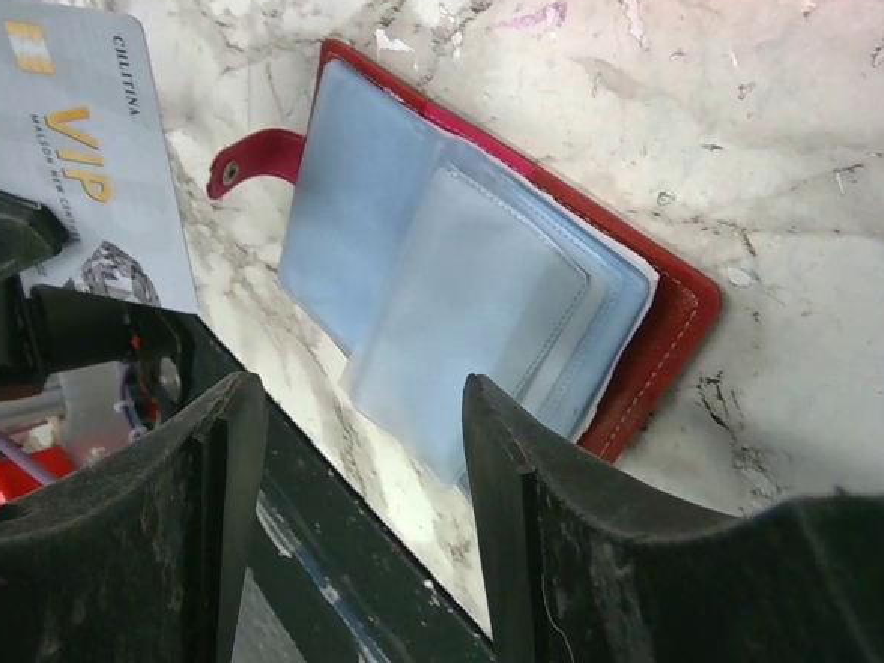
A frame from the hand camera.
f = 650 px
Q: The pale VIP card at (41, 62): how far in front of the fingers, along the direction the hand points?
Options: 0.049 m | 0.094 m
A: 0.049 m
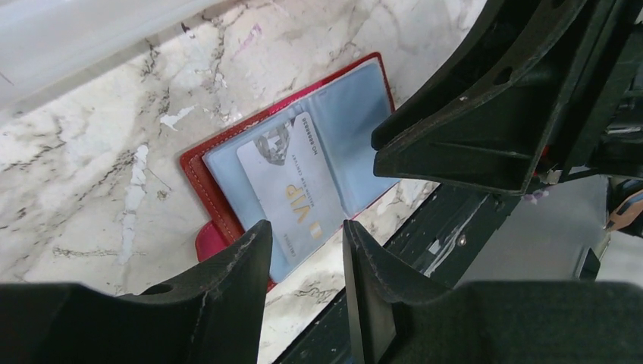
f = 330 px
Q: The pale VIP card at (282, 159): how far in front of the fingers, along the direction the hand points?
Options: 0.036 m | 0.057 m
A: 0.057 m
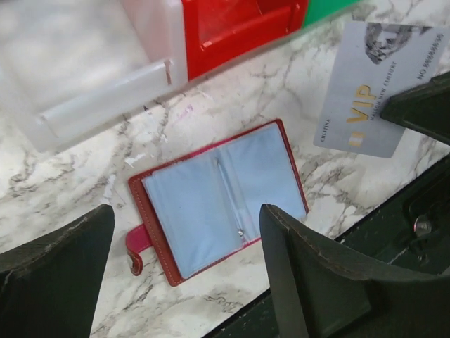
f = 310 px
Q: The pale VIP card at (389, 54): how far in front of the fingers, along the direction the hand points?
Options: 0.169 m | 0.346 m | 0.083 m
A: 0.083 m
